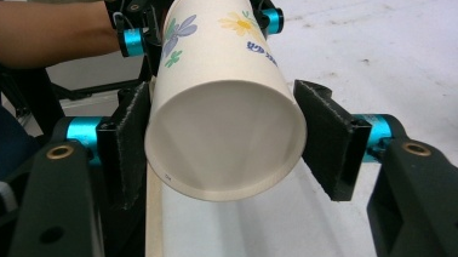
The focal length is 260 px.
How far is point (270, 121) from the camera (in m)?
0.077
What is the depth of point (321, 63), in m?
0.331
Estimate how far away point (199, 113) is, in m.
0.074
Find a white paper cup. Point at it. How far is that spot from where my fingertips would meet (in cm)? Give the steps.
Where the fingertips would meet: pixel (221, 130), depth ≈ 11.2 cm
White paper cup: pixel (227, 130), depth ≈ 7.7 cm
Forward = object depth - fingertip depth = 7.7 - 11.2 = -3.5 cm
Right of the fingertips ≈ -0.1 cm
Down from the fingertips ≈ -0.2 cm
Distance = √(forward² + right² + down²) = √((-3.5)² + (-0.1)² + (-0.2)²) = 3.5 cm
